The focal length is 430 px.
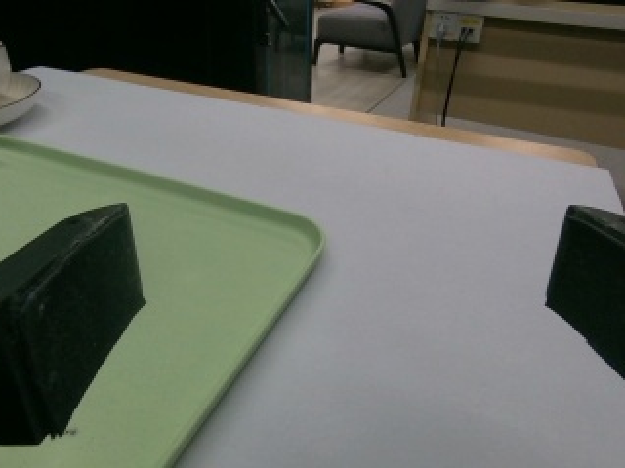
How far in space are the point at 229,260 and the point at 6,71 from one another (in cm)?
39.2

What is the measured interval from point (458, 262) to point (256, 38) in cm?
160.9

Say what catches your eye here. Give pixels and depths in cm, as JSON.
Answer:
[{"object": "tray", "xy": [202, 254], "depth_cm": 28.0}]

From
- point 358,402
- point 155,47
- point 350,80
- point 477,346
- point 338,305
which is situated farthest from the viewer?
point 350,80

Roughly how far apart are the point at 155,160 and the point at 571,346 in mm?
363

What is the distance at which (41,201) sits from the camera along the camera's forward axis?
331mm

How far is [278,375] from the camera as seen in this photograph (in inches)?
8.23

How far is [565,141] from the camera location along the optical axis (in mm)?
1478

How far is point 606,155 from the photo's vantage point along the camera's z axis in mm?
2401

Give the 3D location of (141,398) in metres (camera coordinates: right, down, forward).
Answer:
(-0.077, 0.075, 0.193)

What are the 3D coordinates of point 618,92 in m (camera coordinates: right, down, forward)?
(0.998, -0.462, 1.351)

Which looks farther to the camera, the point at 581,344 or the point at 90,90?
the point at 90,90

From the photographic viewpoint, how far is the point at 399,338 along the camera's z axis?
229 mm

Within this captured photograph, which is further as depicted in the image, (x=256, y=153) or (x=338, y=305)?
(x=256, y=153)

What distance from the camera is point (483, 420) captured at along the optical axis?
189 mm

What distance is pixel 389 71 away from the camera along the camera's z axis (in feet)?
10.229

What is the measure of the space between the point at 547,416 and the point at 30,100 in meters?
0.536

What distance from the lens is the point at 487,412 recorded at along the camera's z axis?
0.629ft
